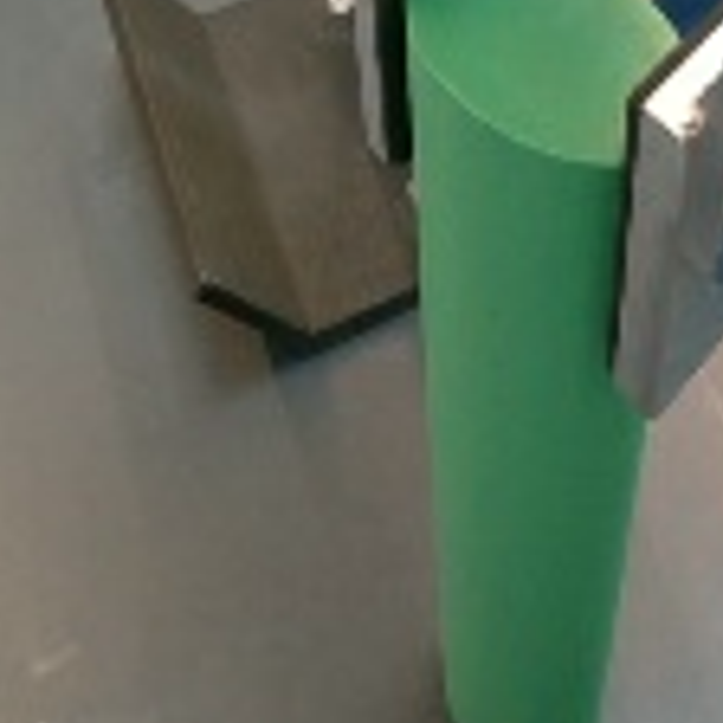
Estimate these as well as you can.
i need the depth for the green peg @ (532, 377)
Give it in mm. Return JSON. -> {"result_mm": 150}
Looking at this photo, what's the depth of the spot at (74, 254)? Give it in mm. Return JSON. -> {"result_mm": 330}
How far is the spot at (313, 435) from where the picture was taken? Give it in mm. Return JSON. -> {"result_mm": 288}
